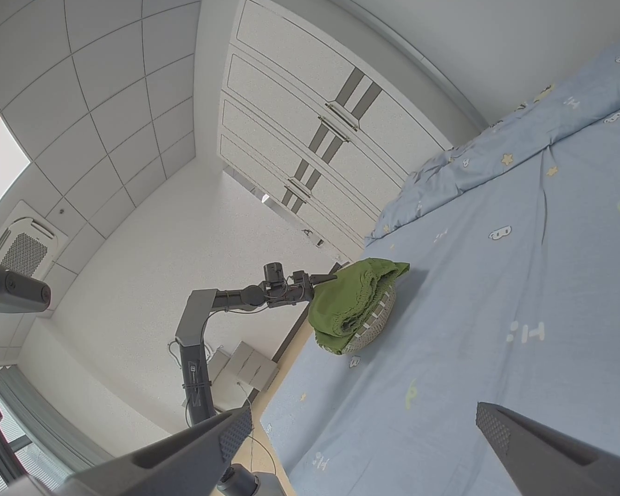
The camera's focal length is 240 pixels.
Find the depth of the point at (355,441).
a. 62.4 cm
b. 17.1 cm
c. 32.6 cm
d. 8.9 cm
c. 32.6 cm

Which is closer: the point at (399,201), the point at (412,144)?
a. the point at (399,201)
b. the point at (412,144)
a. the point at (399,201)

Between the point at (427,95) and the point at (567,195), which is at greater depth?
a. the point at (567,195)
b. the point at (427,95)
b. the point at (427,95)

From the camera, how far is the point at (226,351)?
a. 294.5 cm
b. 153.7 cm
a. 294.5 cm

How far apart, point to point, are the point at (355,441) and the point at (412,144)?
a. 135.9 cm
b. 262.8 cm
a. 135.9 cm

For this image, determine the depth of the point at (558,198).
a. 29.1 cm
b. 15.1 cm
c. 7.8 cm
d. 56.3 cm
a. 29.1 cm

